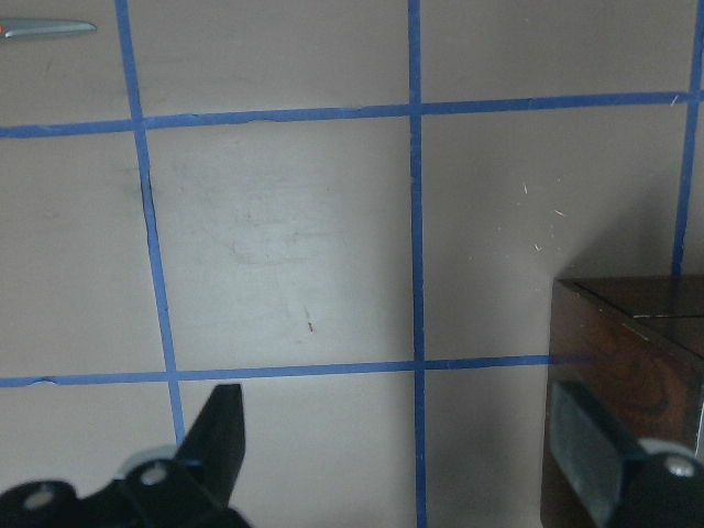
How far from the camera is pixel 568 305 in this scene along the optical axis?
404mm

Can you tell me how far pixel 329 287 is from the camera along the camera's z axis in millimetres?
433

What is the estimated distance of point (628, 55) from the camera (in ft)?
1.292

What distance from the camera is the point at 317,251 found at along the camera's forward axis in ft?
1.398

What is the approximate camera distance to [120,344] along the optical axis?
443 mm

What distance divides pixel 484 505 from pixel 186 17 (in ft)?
1.628

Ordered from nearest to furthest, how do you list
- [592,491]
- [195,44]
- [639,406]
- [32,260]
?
[592,491], [639,406], [195,44], [32,260]

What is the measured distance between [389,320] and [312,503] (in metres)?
0.195

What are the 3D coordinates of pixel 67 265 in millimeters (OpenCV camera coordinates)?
(-242, 2, 426)

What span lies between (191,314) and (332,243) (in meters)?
0.136

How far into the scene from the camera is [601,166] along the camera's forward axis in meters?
0.412

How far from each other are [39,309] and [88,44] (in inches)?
8.76

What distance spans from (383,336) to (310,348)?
2.54 inches

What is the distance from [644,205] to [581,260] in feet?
0.219

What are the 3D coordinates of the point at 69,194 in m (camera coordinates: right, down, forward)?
(-0.233, -0.056, 0.412)

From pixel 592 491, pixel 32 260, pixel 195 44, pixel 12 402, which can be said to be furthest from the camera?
pixel 12 402

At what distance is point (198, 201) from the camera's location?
0.415m

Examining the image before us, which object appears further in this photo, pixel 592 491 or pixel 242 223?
pixel 242 223

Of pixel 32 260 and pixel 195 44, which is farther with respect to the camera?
pixel 32 260

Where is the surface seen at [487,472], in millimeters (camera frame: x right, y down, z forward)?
(122, 196, 475)

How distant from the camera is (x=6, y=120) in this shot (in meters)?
0.397

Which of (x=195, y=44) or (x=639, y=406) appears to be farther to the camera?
(x=195, y=44)

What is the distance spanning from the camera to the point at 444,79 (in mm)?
396
